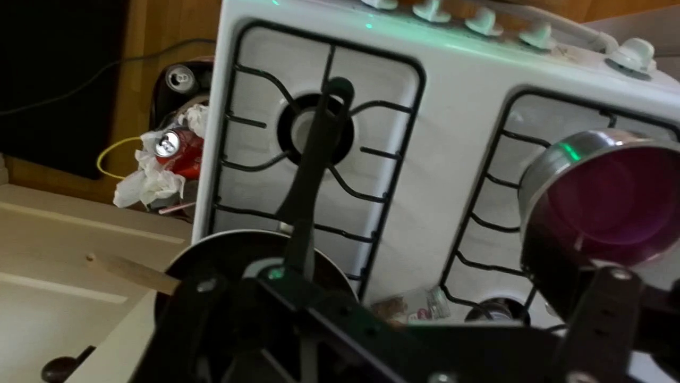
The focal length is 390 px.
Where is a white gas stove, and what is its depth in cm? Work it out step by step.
Location: (470, 97)
Edge pixels: (421, 287), (456, 21)
Size in the image = √((456 − 421)² + (287 − 21)²) = 268 px
Physical size ≈ 35.6 cm
Depth = focal length × physical size ÷ size in the image = 390 × 35.6 ÷ 268 = 51.8 cm
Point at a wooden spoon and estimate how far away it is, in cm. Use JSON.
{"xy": [124, 267], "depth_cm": 44.1}
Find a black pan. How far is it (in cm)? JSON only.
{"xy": [227, 250], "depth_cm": 47.7}
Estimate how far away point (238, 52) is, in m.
0.471
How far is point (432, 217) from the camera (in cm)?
51.8
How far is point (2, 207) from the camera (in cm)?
144.4
